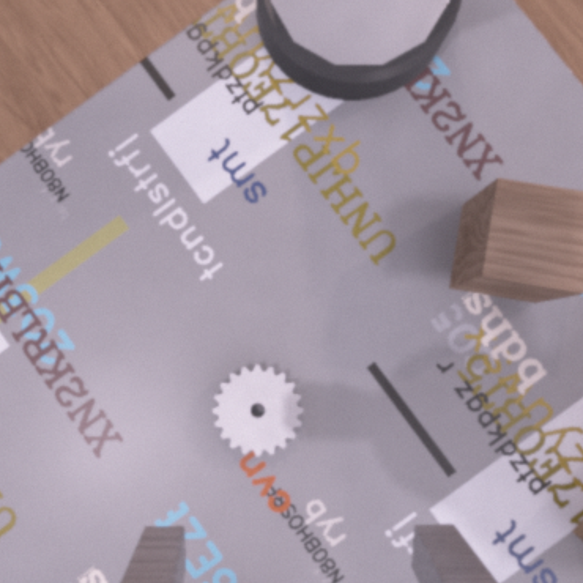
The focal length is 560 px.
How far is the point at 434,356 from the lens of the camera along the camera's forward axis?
0.256 meters

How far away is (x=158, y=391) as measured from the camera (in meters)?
0.248

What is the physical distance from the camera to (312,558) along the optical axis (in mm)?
243

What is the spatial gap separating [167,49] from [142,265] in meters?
0.103

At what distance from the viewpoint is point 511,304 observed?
0.261 metres

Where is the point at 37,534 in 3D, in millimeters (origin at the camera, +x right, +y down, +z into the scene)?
(-115, 110, 238)

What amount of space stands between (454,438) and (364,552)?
0.210 ft

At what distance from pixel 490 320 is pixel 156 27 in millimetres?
949

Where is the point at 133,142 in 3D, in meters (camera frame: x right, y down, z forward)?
(-0.074, -0.069, 0.261)

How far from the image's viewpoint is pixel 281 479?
9.71 inches

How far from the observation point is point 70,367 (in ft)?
0.812

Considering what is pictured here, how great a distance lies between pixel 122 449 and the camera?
244mm

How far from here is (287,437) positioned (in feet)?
0.787
